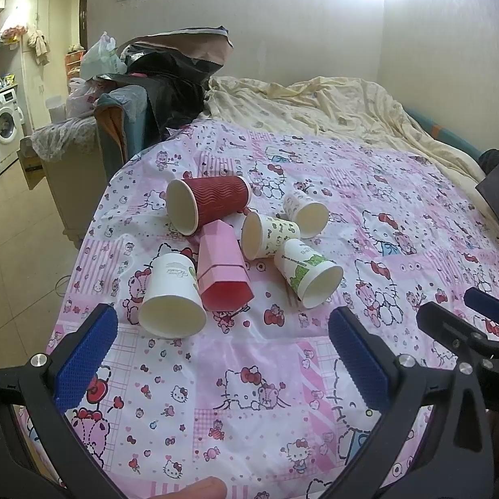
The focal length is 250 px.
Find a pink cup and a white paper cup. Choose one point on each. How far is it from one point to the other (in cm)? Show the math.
Pink cup: pixel (224, 283), depth ≈ 27.6 cm
White paper cup: pixel (172, 311), depth ≈ 23.5 cm
Offset in the image plane ≈ 5.5 cm
Depth offset = 27.6 - 23.5 = 4.1 cm
Straight-line distance = √(offset in the image plane² + depth offset²) = √(5.5² + 4.1²) = 6.9 cm
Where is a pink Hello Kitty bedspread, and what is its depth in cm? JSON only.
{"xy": [255, 401], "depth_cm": 21.6}
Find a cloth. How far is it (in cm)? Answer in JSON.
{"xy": [353, 110], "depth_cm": 119.1}
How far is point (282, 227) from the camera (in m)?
0.35
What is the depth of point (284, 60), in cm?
131.4
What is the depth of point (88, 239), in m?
0.38
